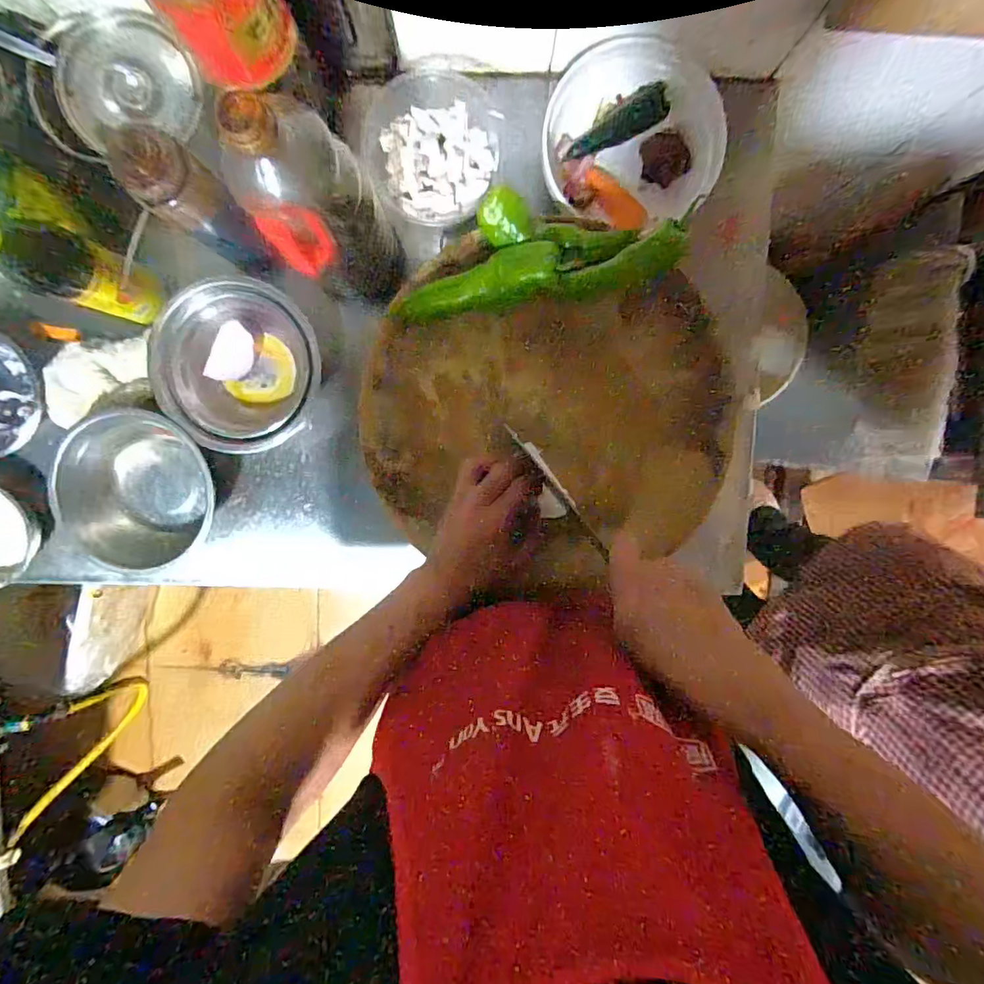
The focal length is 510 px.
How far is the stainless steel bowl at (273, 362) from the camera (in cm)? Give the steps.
Opposite edges: (235, 277), (235, 454)
Actual span ≈ 19.6 cm
Span in the image = 454 − 277 = 177 px
Distance from the camera = focal length × actual span ÷ span in the image = 510 × 19.6 ÷ 177 = 56.5 cm
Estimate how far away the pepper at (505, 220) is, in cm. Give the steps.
Opposite edges: (501, 185), (501, 248)
Actual span ≈ 5.8 cm
Span in the image = 248 − 185 = 63 px
Distance from the camera = focal length × actual span ÷ span in the image = 510 × 5.8 ÷ 63 = 47.0 cm
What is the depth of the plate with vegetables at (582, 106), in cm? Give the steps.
Opposite edges: (654, 34), (654, 221)
Actual span ≈ 19.7 cm
Span in the image = 221 − 34 = 187 px
Distance from the camera = focal length × actual span ÷ span in the image = 510 × 19.7 ÷ 187 = 53.7 cm
